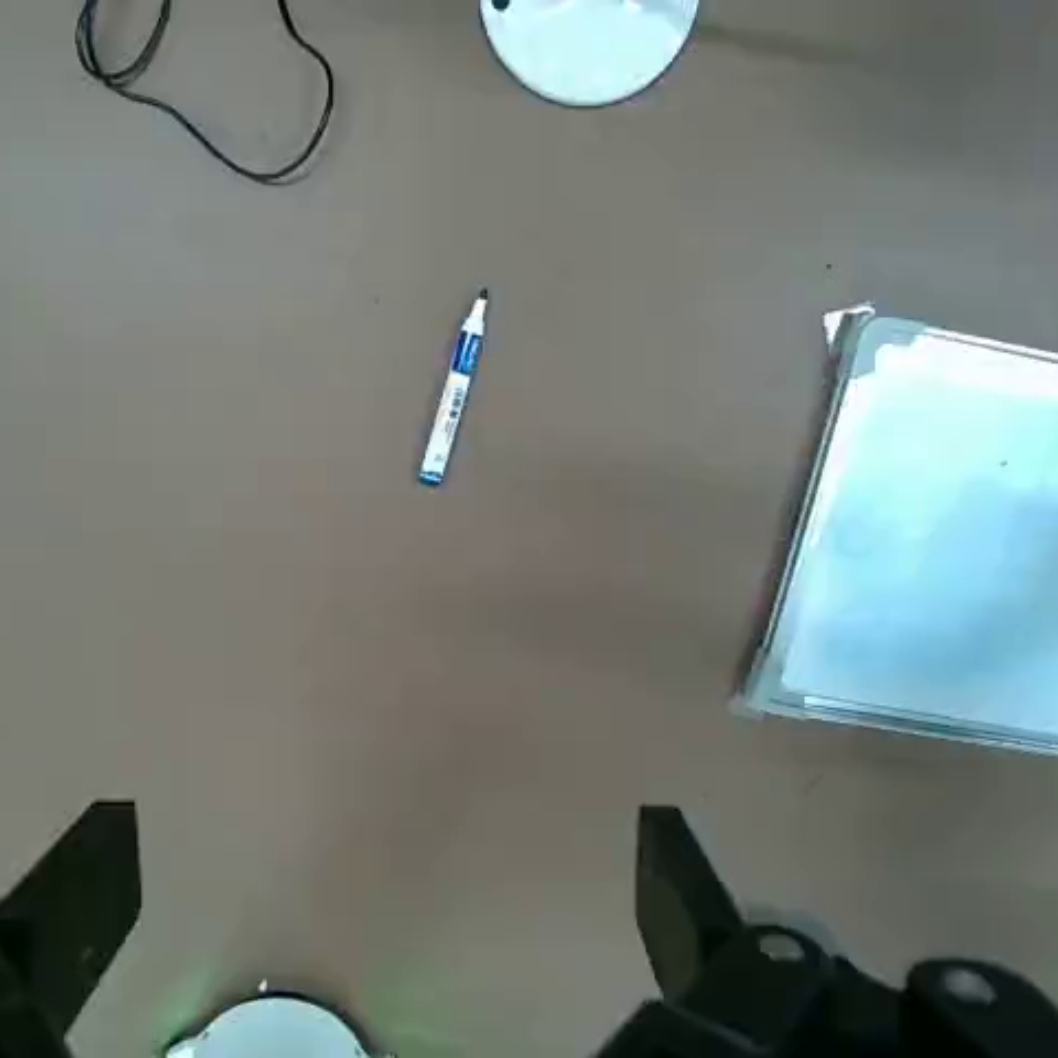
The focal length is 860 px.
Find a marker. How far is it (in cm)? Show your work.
Location: (470, 336)
Opposite edges: (429, 483), (485, 290)
Apparent span = sqrt((485 - 429)^2 + (483 - 290)^2) = 201 px
True span: about 13.6 cm
Distance = focal length * true span / apparent span = 860 * 13.6 / 201 = 58.2 cm
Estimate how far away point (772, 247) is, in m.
0.580
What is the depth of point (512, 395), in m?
0.596
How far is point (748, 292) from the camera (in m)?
0.586
